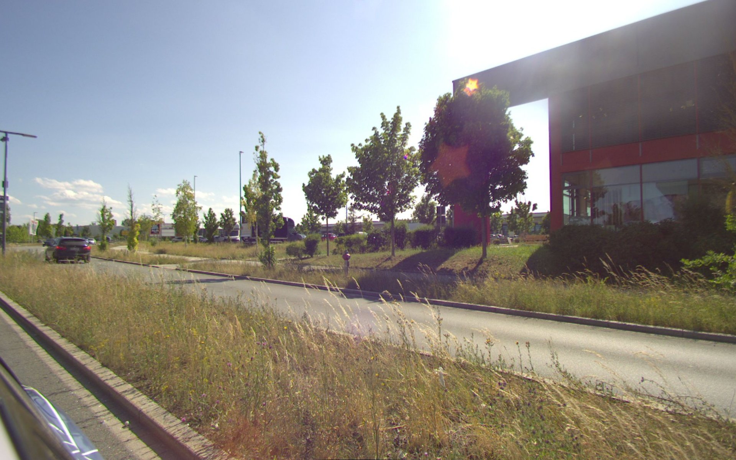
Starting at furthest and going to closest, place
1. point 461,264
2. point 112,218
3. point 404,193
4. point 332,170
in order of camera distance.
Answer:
point 112,218 → point 332,170 → point 404,193 → point 461,264

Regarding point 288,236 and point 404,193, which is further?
point 288,236

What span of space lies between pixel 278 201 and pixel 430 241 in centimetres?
1208

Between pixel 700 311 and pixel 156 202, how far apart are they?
53858 millimetres

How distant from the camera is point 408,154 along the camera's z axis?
21.6 metres

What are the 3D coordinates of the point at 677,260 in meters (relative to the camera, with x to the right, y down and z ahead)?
(11.20, 1.08, 13.57)

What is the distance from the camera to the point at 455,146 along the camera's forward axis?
50.9 ft

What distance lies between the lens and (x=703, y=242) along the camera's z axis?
12186 millimetres

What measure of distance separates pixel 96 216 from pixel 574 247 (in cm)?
3976

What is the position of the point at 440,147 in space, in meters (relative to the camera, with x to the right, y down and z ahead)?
(3.17, -3.22, 15.52)

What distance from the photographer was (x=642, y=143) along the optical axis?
19.3 m

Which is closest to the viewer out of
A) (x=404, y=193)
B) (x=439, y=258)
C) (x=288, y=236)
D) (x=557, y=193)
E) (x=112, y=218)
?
(x=439, y=258)

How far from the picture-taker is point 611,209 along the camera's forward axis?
2295 cm

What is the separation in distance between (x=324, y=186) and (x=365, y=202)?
407 centimetres

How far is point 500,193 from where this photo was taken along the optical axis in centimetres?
1604

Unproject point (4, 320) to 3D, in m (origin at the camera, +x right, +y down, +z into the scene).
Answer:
(-6.54, 1.62, 6.99)

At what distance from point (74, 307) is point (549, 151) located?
75.6 feet

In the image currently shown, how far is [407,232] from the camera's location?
2662 cm

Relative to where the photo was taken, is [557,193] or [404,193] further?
[557,193]

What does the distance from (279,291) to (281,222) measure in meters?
5.60

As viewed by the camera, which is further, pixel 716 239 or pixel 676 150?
pixel 676 150

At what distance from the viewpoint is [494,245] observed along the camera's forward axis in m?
20.6

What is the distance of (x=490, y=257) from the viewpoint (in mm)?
17395
